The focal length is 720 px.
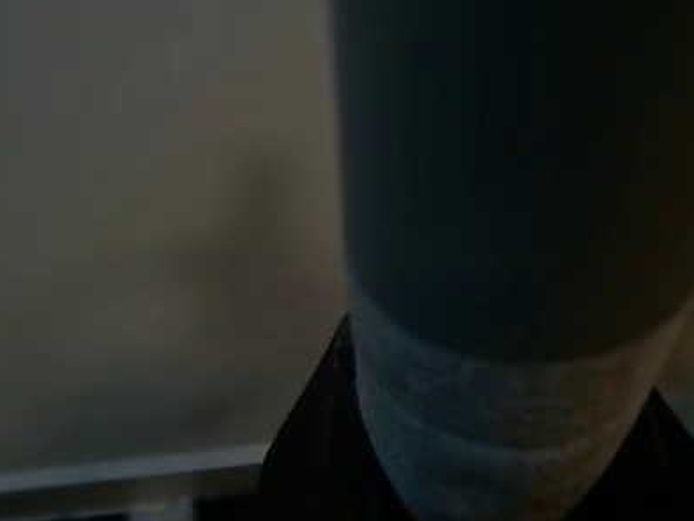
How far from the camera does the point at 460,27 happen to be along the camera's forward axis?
0.152 ft

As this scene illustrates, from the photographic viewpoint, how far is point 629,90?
44 mm

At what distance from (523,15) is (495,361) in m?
0.02

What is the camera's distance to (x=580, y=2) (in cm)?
4.3

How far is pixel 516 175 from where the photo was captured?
0.05 metres

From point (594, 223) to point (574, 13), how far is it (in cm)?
1.4

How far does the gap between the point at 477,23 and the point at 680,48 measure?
0.043ft

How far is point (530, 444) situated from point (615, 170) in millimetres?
23

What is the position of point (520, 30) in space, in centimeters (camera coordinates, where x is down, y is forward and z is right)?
(-1.5, 4.5, 1.1)

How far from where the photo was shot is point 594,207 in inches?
1.90

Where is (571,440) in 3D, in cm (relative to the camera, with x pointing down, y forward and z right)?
(1.4, 5.6, 1.8)

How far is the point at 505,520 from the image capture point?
0.06m

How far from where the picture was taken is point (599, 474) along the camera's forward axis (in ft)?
0.21

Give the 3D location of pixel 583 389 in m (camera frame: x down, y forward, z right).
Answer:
(0.010, 0.053, 0.018)

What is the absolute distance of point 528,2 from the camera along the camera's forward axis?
0.146 ft

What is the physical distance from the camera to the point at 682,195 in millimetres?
48
